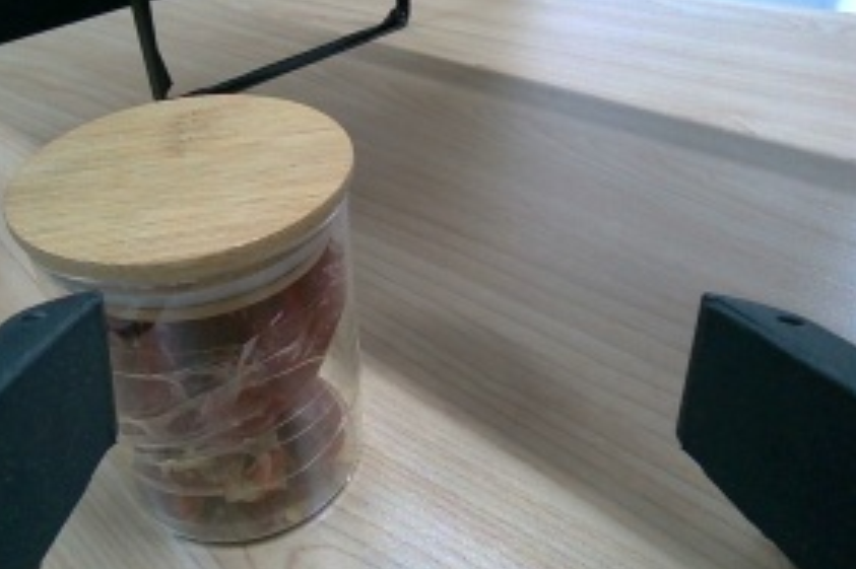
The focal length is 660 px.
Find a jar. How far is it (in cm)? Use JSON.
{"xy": [178, 202], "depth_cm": 11.8}
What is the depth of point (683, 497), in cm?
15.9
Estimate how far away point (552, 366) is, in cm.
19.6
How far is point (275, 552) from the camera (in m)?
0.155
